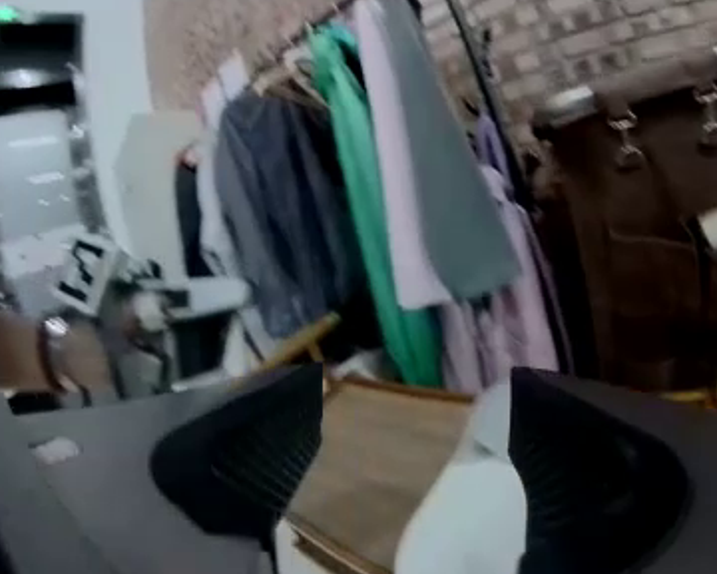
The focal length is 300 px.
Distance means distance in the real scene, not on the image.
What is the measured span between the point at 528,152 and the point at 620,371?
548 millimetres

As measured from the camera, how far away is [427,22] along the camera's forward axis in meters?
0.638

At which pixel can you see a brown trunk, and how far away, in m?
(658,222), 0.242 m

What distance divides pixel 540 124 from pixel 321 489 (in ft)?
2.011

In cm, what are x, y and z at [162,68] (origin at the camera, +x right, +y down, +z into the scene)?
(-157.2, -153.1, 176.6)

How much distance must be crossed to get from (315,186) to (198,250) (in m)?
0.444

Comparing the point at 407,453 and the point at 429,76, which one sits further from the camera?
the point at 407,453

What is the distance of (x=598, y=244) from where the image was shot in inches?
12.53

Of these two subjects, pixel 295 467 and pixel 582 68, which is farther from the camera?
pixel 582 68

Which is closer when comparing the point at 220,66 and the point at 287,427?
the point at 287,427

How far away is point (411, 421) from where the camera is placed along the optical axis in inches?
19.68

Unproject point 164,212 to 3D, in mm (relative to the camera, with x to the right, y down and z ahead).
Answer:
(-1066, -360, 1513)

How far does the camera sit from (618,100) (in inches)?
8.09

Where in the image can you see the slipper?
(467,533)

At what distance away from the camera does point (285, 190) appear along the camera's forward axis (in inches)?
30.15

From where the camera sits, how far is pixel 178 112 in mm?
1494

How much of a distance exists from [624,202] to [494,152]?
0.273 m

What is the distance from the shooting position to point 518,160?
0.476m

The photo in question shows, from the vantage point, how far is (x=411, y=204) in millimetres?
417
